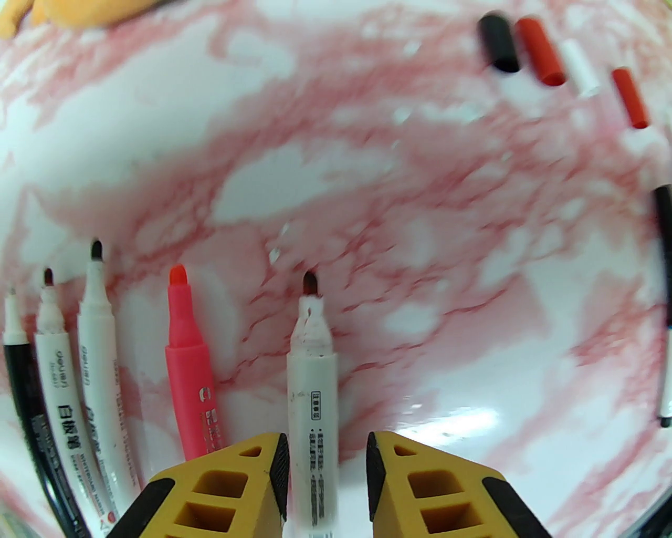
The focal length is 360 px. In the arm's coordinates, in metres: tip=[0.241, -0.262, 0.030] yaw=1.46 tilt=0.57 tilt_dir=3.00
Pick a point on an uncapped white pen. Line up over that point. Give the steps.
Uncapped white pen: at (311, 378)
Spot straight below the gripper: (306, 421)
Gap right in the image ~ 0.001 m
Gap up in the image ~ 0.014 m
Image right, in the arm's axes = (cos(yaw), sin(yaw)) = (cos(1.46), sin(1.46)) = (0.111, 0.994)
Image up, in the arm's axes = (-sin(yaw), cos(yaw)) = (-0.994, 0.111)
Move = gap right * image right + gap up * image up = 0.001 * (0.111, 0.994) + 0.014 * (-0.994, 0.111) = (-0.014, 0.003) m
Target = tip + move = (0.241, -0.262) + (-0.014, 0.003) = (0.227, -0.259) m
Length of the move = sqrt((-0.014)**2 + 0.003**2) = 0.014 m
Lined up before moving (within 0.02 m)? 0.014 < 0.02, so yes
